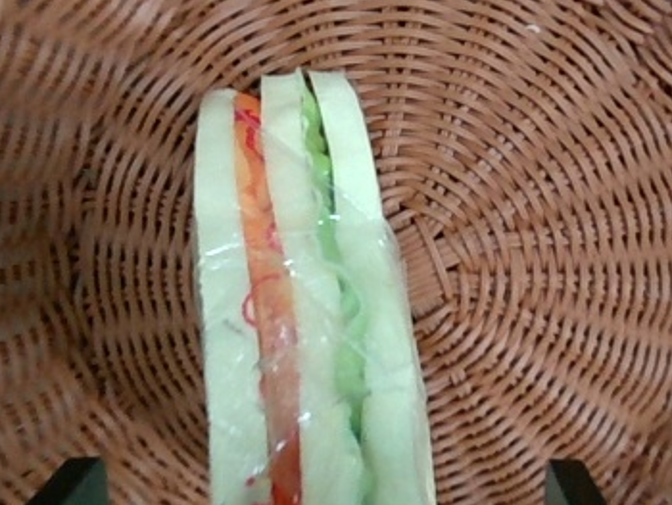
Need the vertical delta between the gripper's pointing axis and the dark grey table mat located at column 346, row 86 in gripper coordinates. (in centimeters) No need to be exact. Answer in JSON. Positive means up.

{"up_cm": null}

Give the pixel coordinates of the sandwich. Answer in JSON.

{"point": [310, 361]}

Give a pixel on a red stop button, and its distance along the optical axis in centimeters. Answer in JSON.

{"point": null, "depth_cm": null}

